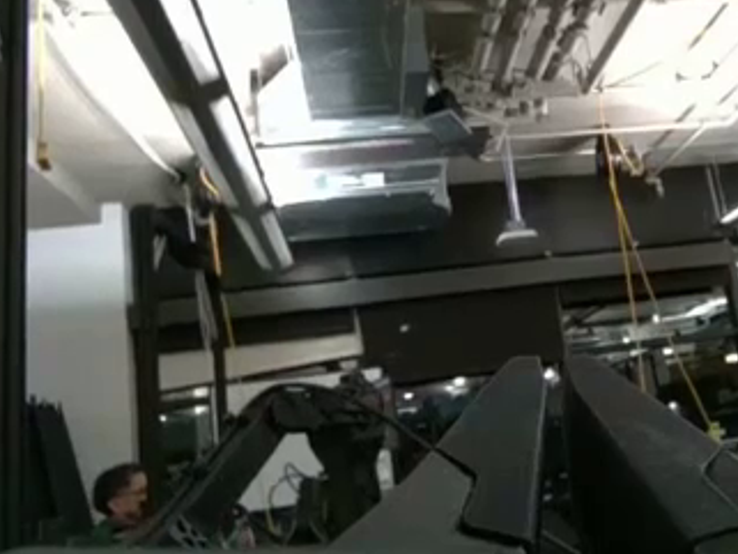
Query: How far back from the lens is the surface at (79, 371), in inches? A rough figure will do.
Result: 155 inches from the camera.
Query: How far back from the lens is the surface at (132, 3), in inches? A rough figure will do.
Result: 87 inches from the camera.
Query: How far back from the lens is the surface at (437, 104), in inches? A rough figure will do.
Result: 141 inches from the camera.
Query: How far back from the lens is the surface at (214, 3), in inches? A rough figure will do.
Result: 116 inches from the camera.
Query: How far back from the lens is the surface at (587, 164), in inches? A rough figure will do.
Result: 196 inches from the camera.
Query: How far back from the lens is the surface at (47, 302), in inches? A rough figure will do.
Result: 158 inches from the camera.
